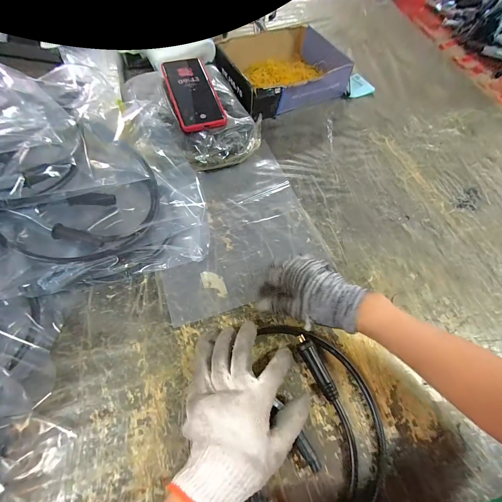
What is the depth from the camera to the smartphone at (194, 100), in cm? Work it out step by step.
Edges: (178, 60), (207, 130)
Physical span across the line of sight ≈ 13.4 cm
Span in the image = √((207 − 178)² + (130 − 60)²) = 76 px
Focal length ≈ 260 px
Depth = focal length × physical span ÷ span in the image = 260 × 13.4 ÷ 76 = 45.8 cm
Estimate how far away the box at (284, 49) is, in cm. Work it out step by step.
Edges: (234, 93), (350, 59)
Physical span across the line of sight ≈ 27.3 cm
Span in the image = √((350 − 234)² + (93 − 59)²) = 121 px
Depth = focal length × physical span ÷ span in the image = 260 × 27.3 ÷ 121 = 58.7 cm
